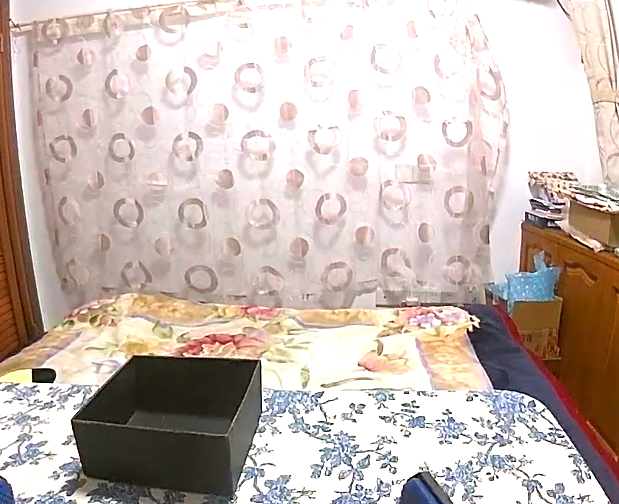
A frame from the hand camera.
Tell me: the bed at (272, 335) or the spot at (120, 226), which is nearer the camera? The bed at (272, 335).
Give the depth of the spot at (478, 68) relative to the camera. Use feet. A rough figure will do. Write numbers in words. Seven feet.
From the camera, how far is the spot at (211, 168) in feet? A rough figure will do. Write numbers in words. Seven feet.
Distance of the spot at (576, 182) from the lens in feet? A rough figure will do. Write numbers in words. Seven feet.
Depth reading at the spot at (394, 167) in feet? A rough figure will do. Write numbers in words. Seven feet.
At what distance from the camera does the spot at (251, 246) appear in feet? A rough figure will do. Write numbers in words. Seven feet.
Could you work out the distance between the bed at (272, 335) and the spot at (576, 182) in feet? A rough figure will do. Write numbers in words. Six feet.
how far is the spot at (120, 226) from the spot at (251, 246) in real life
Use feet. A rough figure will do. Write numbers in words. Two feet.
